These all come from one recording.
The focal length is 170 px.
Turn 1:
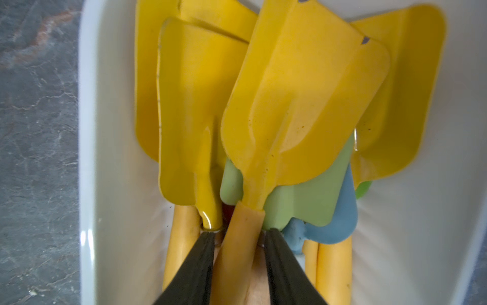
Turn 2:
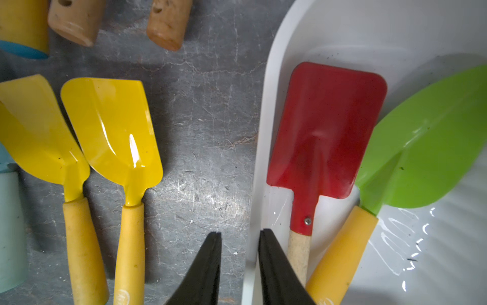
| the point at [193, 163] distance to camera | 6.1 inches |
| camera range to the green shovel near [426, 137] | 4.7 inches |
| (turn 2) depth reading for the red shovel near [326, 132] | 4.9 inches |
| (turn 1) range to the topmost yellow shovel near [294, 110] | 3.3 inches |
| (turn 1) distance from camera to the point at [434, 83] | 3.1 inches |
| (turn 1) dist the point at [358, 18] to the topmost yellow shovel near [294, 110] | 2.1 inches |
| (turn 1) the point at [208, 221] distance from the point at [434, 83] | 4.9 inches |
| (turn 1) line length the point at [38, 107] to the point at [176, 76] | 4.9 inches |
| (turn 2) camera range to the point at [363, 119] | 4.8 inches |
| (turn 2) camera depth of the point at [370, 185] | 5.4 inches |
